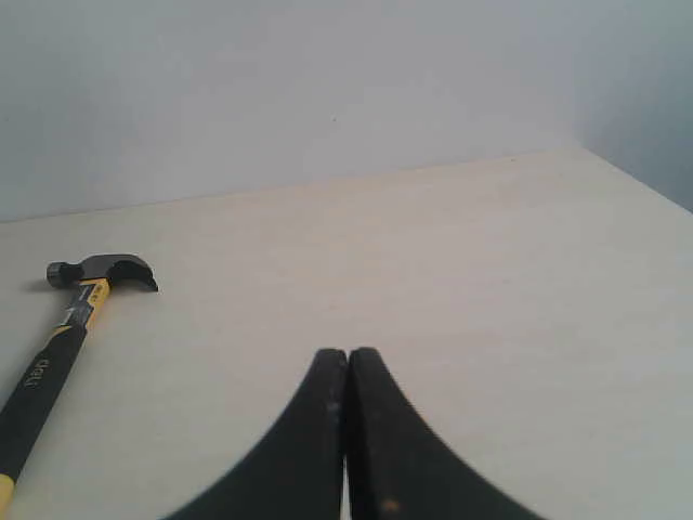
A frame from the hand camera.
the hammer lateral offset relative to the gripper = 23 cm to the left
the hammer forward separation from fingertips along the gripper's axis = 36 cm
